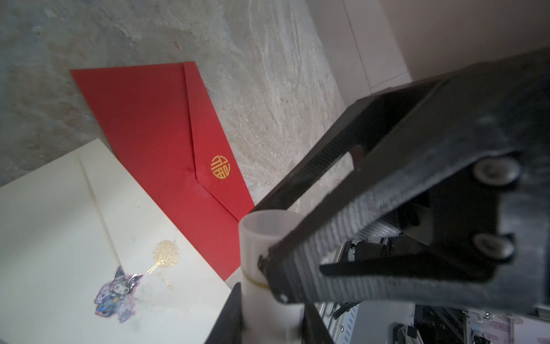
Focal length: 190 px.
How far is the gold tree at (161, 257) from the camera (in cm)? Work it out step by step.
Real span ≈ 2.2 cm
Edge pixels: (157, 244), (165, 267)
Span in the image = √((165 - 157)² + (267 - 244)²) = 24 px
Distance from the camera = focal length · real span / span in the image = 190 · 2.2 / 24 = 17.4 cm
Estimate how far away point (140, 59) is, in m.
0.18
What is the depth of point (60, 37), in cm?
14.7
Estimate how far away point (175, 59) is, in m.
0.20
